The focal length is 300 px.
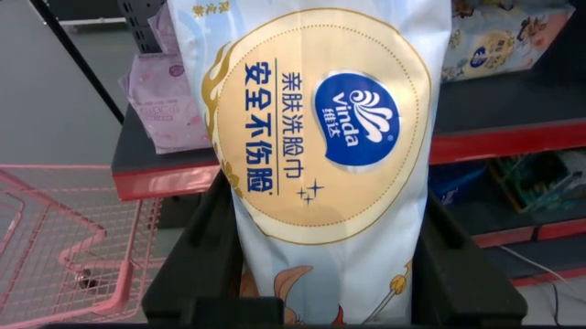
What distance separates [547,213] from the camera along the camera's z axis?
31.80 inches

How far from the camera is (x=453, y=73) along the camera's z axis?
1.517 feet

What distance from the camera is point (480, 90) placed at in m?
0.467

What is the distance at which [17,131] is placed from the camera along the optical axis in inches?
67.56

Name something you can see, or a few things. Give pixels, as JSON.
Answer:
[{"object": "pale blue tissue pack", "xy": [330, 155]}]

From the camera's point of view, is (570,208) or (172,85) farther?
(570,208)

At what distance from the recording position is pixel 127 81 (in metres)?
0.333

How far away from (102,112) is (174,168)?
68.94 inches

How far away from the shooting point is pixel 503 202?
830mm

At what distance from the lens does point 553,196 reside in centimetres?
74.2

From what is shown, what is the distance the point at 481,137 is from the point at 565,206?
62.2cm

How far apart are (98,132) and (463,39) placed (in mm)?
1845

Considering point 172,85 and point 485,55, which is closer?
point 172,85

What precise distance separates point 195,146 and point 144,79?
0.295ft

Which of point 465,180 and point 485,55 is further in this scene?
point 465,180

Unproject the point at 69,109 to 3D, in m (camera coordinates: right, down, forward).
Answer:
(-1.333, -0.362, 1.815)

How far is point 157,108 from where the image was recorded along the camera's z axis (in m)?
0.318

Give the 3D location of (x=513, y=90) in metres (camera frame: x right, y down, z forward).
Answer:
(0.341, -0.122, 0.467)
